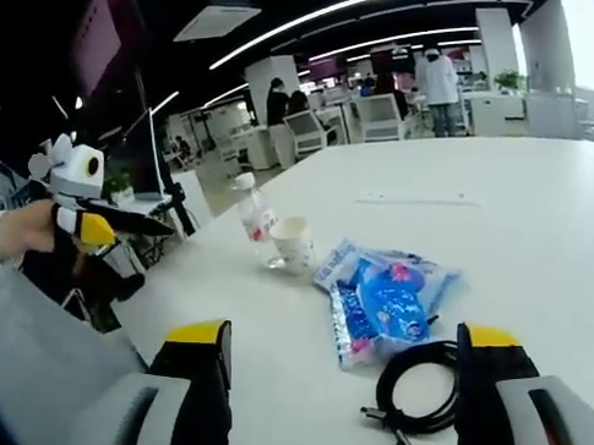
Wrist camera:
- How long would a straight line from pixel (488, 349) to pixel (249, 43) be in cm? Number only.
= 552.6
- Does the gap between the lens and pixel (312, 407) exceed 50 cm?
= no
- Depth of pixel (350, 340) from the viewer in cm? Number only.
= 28.2
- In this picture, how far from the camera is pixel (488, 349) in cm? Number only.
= 6.2
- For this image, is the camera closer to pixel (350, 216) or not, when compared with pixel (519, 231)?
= no
